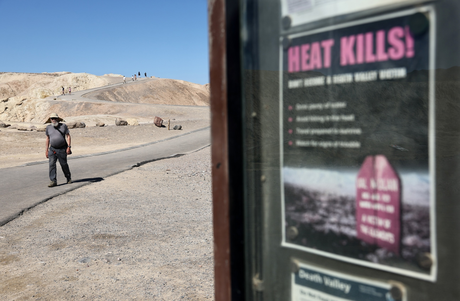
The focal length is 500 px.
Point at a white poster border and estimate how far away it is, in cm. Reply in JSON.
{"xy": [430, 150], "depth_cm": 83.1}
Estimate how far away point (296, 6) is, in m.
0.864
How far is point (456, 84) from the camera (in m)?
0.828
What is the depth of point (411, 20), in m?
0.823
